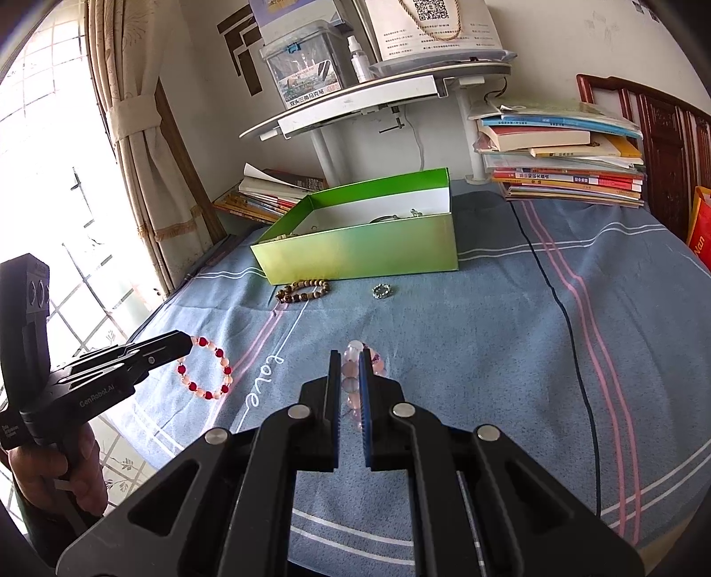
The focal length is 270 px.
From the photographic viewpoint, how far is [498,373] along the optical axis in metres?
0.18

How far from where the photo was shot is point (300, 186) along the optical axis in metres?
0.63

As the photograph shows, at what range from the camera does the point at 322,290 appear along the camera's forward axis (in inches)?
13.76

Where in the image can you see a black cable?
[564,311]

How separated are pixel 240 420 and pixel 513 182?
53.1cm

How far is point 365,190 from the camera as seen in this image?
1.577 feet

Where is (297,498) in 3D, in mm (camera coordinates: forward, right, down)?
(150, -39, 150)

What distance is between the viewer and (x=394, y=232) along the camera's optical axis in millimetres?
296

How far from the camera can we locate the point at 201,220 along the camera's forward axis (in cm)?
59.4

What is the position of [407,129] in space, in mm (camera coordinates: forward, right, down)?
(568, 135, -381)

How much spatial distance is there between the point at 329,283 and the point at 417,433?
31.4 centimetres

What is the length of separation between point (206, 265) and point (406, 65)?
603 mm

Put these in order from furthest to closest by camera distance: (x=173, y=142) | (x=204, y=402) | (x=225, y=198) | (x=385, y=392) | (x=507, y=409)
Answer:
(x=225, y=198) > (x=173, y=142) > (x=204, y=402) > (x=507, y=409) > (x=385, y=392)

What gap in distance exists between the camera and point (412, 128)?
0.56 meters

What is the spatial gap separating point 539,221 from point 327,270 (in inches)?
12.64

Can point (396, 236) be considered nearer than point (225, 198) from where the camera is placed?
Yes

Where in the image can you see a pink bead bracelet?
(354, 355)

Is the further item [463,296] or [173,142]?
[173,142]

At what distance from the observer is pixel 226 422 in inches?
8.76
